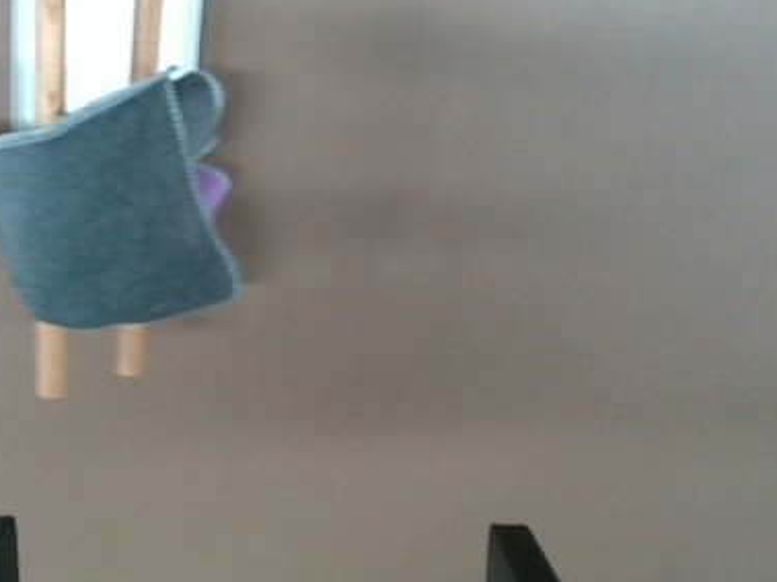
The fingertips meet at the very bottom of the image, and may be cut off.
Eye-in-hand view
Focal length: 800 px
**Question:** How far does the camera sit from the towel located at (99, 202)?
[A] 38.1cm [B] 26.2cm [C] 18.1cm
**Answer:** [A]

**Question:** Relative to the gripper, how far over to the left or right is the towel?
[A] 8.8cm to the left [B] 8.8cm to the right
**Answer:** [A]

**Question:** wrist camera vertical offset from the gripper axis to the towel
[A] 7.2cm down [B] 7.2cm up
**Answer:** [B]

